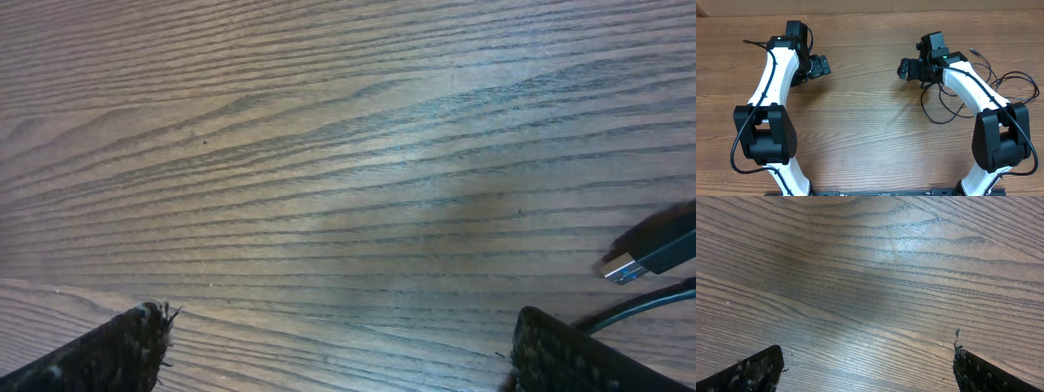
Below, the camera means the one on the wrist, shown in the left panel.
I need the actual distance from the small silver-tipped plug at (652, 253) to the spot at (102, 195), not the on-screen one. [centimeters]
29.0
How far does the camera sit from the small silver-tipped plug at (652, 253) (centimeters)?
12.6
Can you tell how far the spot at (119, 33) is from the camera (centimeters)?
21.6
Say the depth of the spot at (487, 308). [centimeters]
15.8
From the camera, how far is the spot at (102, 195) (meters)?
0.230
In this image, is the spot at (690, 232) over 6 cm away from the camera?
yes
